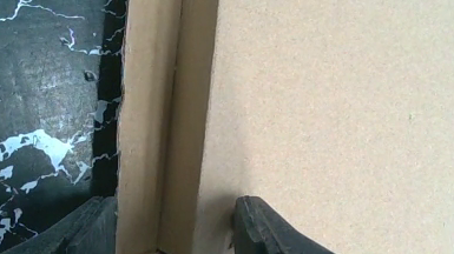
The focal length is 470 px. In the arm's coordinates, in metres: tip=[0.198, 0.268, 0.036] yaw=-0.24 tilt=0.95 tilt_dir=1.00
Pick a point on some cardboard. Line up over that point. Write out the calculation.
Cardboard: at (321, 57)
Where the gripper would land: (172, 204)
Gap right in the image ≈ 0.051 m
Gap up in the image ≈ 0.051 m
Image right, in the arm's axes = (cos(yaw), sin(yaw)) = (cos(-0.24), sin(-0.24)) = (0.971, -0.238)
Image up, in the arm's axes = (-sin(yaw), cos(yaw)) = (0.238, 0.971)
Move = gap right * image right + gap up * image up = 0.051 * (0.971, -0.238) + 0.051 * (0.238, 0.971) = (0.062, 0.037) m
New position = tip + move = (0.198, 0.268) + (0.062, 0.037) = (0.260, 0.305) m
Distance to move = sqrt(0.062^2 + 0.037^2) = 0.072 m
Lined up before moving (within 0.02 m)? 0.072 >= 0.02, so no
